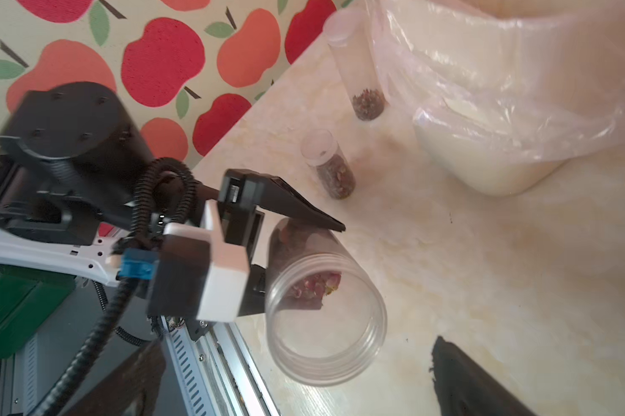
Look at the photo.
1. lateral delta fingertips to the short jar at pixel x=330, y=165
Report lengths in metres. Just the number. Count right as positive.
+0.048
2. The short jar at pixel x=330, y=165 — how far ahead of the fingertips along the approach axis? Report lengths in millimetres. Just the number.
334
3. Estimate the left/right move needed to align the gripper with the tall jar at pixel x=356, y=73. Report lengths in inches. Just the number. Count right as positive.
+3.7
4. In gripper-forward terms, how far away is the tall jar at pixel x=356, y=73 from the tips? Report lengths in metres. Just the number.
0.430
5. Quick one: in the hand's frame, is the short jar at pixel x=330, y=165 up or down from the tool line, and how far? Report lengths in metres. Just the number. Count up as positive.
-0.058
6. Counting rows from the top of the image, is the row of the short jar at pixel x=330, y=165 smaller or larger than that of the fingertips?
smaller
